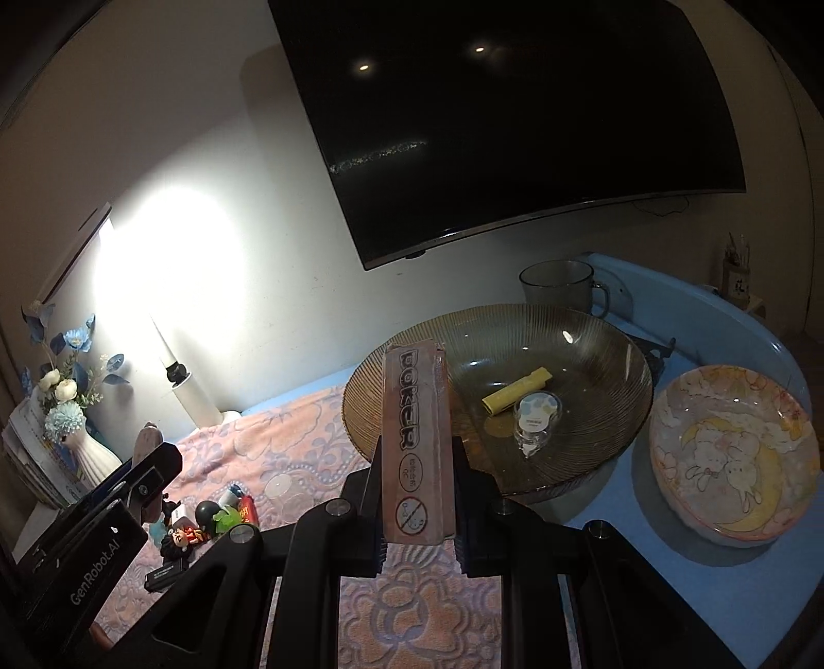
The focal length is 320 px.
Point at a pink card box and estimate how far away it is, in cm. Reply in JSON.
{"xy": [418, 447], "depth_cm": 8.7}
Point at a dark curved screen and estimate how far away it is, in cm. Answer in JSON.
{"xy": [515, 113], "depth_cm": 28.9}
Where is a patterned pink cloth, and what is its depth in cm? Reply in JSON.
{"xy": [289, 463], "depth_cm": 34.3}
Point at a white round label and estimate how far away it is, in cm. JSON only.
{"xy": [535, 417], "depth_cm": 27.6}
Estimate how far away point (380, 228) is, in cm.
33.6
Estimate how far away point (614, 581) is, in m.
0.05
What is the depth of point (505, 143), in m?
0.31
